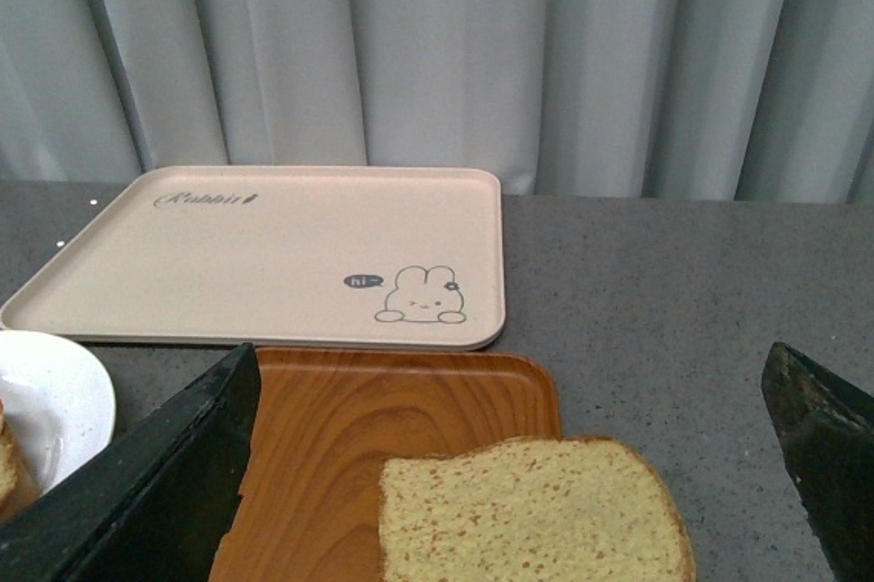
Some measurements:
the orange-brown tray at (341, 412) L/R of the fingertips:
left
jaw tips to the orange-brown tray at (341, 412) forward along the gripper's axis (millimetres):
199
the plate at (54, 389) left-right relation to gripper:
left
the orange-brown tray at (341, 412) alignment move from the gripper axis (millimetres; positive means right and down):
-77, 230
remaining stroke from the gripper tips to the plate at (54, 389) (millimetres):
199
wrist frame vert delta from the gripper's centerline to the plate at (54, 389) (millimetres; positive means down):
212
